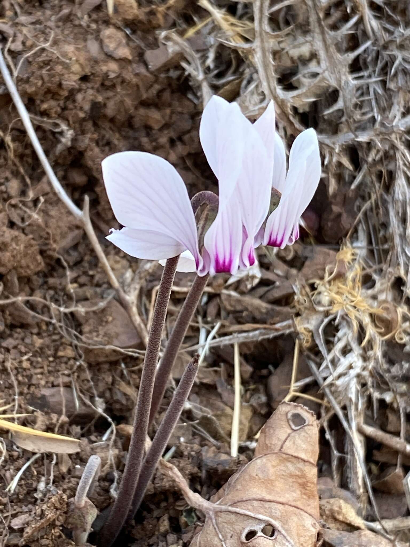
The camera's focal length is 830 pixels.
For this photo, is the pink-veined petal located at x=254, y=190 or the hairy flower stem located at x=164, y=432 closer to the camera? the pink-veined petal
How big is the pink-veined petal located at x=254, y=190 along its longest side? 1.9 cm
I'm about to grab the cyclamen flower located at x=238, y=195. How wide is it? 2.7 cm
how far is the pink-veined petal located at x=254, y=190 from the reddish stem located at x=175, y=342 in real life 3.5 cm
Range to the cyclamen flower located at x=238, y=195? 10.0 cm
